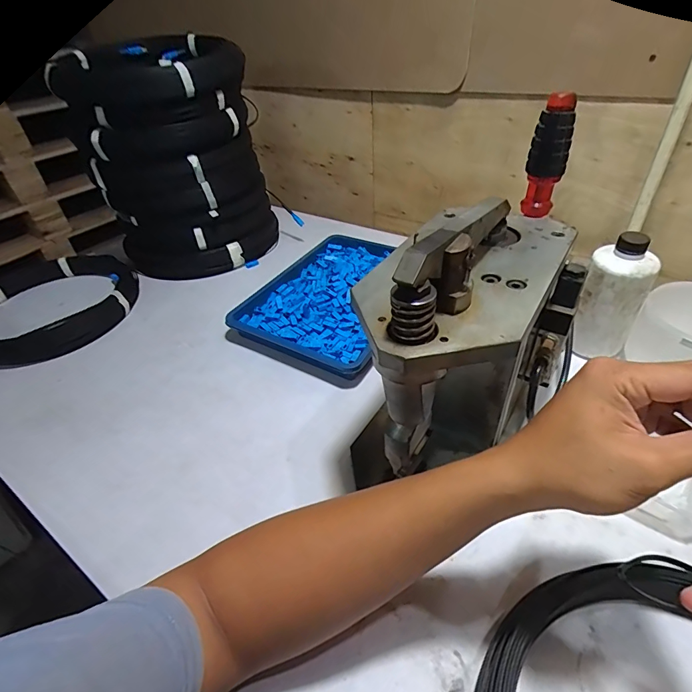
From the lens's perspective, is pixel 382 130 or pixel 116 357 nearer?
pixel 116 357

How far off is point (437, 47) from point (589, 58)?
0.837 feet

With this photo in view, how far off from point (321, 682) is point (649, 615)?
268 millimetres

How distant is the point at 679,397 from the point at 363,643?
11.43 inches

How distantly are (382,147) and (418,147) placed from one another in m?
0.086

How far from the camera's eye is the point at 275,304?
2.171 feet

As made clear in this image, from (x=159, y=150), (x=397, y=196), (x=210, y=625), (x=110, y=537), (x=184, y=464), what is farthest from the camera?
(x=397, y=196)

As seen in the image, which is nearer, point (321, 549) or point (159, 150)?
point (321, 549)

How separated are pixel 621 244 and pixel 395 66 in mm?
583

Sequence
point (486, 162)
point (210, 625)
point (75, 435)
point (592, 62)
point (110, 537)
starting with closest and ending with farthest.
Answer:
point (210, 625), point (110, 537), point (75, 435), point (592, 62), point (486, 162)

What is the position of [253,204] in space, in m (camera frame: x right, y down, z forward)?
(-0.179, -0.273, 0.787)

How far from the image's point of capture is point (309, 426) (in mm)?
499

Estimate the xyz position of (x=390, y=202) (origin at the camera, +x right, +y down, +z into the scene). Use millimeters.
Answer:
(106, -339, 964)

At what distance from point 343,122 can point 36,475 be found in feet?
2.829

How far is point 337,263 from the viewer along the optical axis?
742 millimetres

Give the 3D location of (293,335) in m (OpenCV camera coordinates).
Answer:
(-0.079, -0.016, 0.608)

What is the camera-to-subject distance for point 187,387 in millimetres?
569

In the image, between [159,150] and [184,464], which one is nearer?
[184,464]

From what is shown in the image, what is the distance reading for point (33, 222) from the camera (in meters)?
1.128

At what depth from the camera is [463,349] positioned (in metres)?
0.267

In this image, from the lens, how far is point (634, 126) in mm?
644

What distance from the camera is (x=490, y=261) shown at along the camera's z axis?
34.6cm

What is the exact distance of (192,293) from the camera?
0.747 metres
